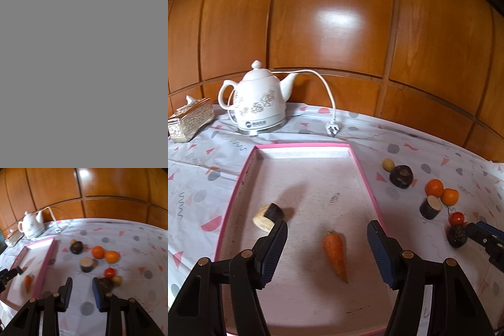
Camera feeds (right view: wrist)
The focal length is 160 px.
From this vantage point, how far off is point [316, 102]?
49.3 cm
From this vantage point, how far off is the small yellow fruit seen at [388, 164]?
30.9 cm
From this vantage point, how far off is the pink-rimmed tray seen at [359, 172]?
25.1 cm
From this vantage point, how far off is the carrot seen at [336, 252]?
15.1 cm
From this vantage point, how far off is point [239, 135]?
36.4 cm
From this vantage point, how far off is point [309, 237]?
17.8 cm
